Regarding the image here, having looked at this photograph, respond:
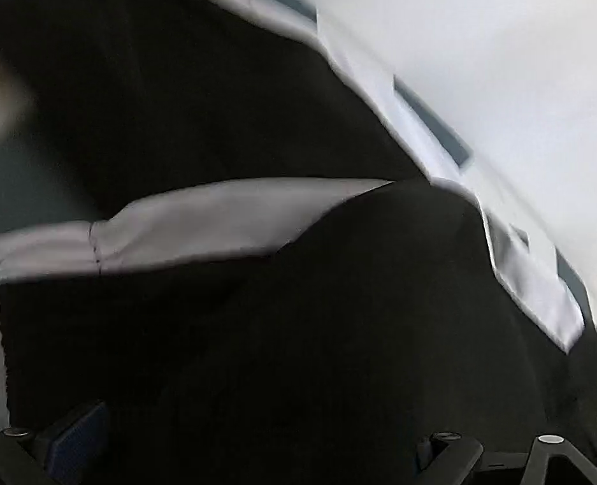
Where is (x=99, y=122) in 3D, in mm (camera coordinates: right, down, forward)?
(-91, -59, 206)

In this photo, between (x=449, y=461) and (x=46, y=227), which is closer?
(x=449, y=461)

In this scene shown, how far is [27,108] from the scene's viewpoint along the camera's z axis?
0.665ft

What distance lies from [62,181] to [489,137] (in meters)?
0.448

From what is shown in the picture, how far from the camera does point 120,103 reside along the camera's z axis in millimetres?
210

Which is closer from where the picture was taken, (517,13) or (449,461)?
(449,461)

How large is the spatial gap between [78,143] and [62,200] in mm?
30

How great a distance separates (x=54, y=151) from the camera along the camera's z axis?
20.3 cm

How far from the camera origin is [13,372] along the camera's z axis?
0.146 metres

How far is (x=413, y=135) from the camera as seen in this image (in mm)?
410

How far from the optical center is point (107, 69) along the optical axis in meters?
0.211

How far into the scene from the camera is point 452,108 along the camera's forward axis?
489 millimetres

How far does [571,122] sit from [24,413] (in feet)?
1.772

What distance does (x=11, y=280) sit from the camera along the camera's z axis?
160mm

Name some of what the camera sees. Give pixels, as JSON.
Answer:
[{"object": "garment", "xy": [230, 143]}, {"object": "grey-white band", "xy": [204, 232]}]

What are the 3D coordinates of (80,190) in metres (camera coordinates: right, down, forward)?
(-0.099, -0.026, 0.202)

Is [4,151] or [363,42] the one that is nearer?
[4,151]

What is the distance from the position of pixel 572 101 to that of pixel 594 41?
75mm
